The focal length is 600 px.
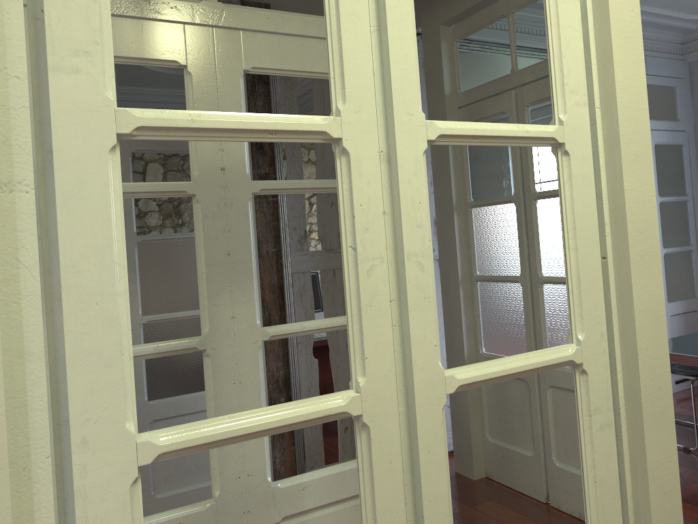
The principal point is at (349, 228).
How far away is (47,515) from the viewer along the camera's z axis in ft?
2.41

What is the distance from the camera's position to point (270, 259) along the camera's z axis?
3.42 meters

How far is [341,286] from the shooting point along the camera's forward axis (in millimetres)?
3637

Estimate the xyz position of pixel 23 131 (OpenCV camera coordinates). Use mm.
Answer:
(-401, -119, 744)

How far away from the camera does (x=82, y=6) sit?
2.57 ft

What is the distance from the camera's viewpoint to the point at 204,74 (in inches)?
68.2

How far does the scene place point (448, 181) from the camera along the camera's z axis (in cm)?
356

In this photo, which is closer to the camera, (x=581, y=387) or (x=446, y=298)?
(x=581, y=387)

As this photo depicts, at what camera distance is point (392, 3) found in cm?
102

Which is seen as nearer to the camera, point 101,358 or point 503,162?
point 101,358

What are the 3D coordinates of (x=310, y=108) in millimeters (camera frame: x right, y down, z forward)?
(-407, -1269, 6382)

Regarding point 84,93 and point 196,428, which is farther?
point 196,428

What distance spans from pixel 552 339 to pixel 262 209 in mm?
1699

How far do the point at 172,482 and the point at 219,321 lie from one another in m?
1.81

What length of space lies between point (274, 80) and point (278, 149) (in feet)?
1.32

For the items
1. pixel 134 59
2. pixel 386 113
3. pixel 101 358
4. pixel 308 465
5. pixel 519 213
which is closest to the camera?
pixel 101 358

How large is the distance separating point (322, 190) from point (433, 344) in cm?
97

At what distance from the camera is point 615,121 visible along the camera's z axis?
1229mm

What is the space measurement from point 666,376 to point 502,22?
2.45 metres

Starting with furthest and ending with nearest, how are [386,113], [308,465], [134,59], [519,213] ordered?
[308,465] > [519,213] > [134,59] > [386,113]

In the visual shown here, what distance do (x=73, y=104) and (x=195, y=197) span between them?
938 mm

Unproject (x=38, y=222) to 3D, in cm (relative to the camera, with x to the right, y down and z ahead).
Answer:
(-78, -2, 151)

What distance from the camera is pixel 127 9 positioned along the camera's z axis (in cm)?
163
